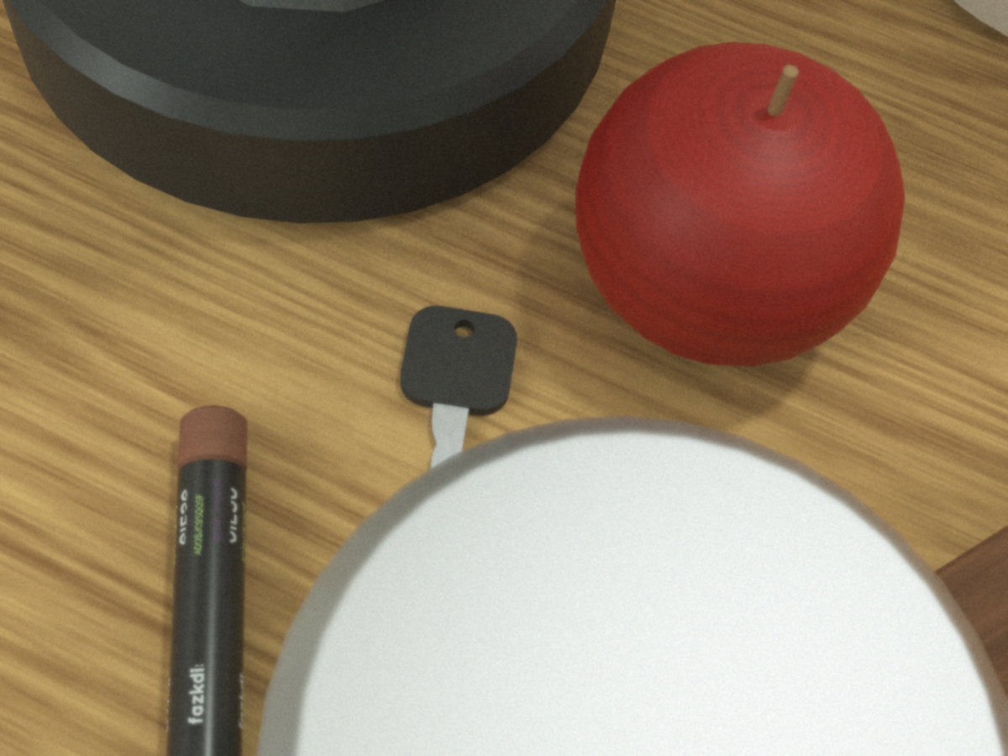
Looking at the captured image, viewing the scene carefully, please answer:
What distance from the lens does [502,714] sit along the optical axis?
127 millimetres

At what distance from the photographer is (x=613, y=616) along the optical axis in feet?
0.433

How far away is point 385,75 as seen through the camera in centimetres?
25.8

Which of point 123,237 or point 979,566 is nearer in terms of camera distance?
point 979,566

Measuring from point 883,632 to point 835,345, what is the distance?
152 millimetres

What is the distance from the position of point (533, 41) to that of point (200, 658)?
0.131m

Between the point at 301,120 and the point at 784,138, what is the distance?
0.088 m

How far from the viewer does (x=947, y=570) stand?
229 millimetres

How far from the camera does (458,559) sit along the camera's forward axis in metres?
0.133

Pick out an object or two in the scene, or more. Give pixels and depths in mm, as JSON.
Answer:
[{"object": "key", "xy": [457, 370], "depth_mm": 266}]

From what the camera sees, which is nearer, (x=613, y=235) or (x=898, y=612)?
(x=898, y=612)

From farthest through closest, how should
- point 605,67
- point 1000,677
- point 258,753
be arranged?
point 605,67, point 1000,677, point 258,753

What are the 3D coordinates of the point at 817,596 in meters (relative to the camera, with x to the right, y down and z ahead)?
(0.031, 0.022, 0.135)

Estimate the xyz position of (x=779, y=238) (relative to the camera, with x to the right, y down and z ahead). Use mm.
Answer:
(46, -23, 230)

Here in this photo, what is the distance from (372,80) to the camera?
257 millimetres

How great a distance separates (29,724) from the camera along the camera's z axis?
23.0 centimetres

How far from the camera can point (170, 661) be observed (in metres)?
0.228

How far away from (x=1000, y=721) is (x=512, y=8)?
17.9 centimetres
